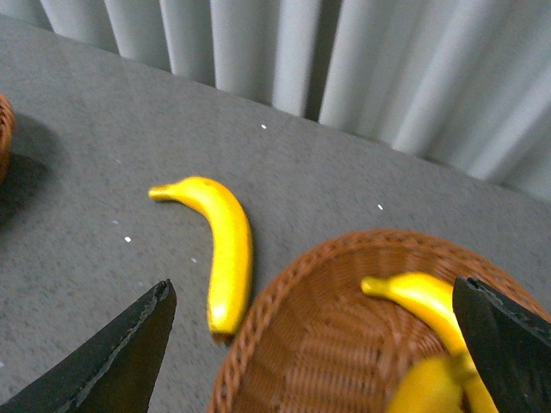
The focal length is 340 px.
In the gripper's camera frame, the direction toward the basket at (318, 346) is down.
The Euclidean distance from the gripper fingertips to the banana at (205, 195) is 26.7 cm.
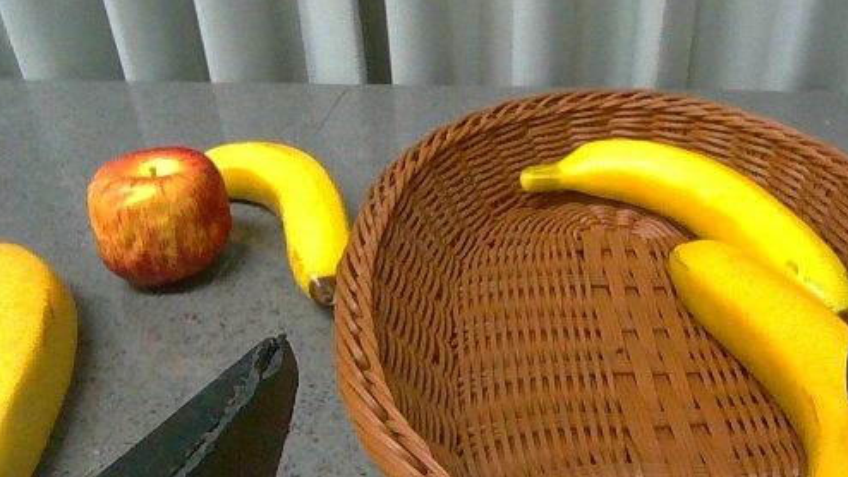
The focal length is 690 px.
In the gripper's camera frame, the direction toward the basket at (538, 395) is down.
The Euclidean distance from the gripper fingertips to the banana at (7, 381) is 26.0 cm.
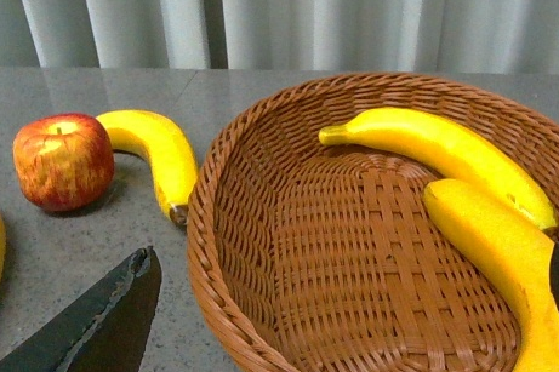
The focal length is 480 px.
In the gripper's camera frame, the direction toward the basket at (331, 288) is down.
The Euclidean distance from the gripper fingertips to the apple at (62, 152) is 29.6 cm.
